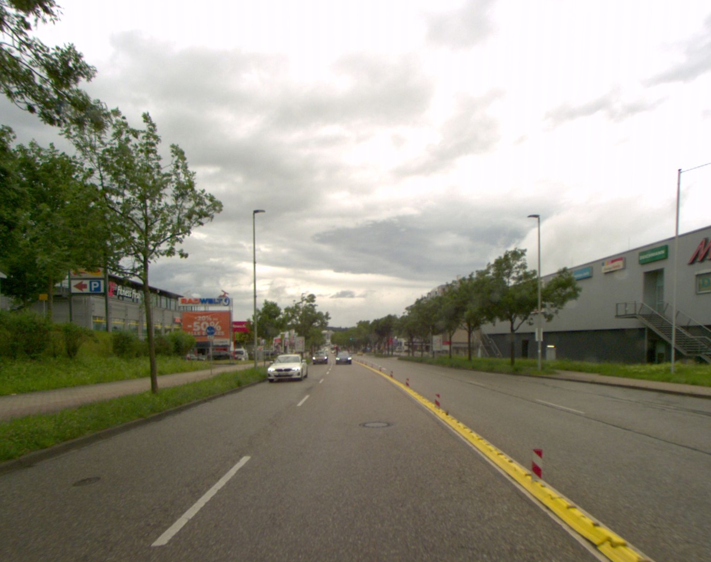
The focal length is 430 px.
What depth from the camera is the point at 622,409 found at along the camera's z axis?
471 inches

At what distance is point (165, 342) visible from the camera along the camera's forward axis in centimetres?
3157

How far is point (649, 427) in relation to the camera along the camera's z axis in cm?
894

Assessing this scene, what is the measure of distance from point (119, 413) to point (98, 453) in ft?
9.54

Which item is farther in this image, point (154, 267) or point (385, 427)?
point (154, 267)

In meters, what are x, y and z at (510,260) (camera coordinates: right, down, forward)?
(11.45, -1.31, 32.51)

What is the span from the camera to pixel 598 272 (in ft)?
145

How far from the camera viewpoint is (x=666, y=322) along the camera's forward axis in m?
31.5

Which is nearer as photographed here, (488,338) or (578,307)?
(578,307)

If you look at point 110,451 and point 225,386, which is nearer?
point 110,451

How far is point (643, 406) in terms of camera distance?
41.5ft

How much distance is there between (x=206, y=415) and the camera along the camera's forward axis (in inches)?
458

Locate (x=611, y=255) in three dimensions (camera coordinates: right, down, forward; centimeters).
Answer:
(2446, -220, 4205)

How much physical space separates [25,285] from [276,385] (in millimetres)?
25603

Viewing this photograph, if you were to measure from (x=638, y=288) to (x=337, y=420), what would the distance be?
38.0 m

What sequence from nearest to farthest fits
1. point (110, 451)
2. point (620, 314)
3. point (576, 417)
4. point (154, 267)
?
point (110, 451)
point (576, 417)
point (154, 267)
point (620, 314)

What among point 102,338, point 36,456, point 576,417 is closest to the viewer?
point 36,456

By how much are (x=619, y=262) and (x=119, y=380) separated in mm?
41623

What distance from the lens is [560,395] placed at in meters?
15.2

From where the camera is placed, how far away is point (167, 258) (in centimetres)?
1277

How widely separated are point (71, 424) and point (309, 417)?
199 inches

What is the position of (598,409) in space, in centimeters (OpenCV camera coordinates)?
(697, 368, 1187)

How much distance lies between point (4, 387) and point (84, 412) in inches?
279
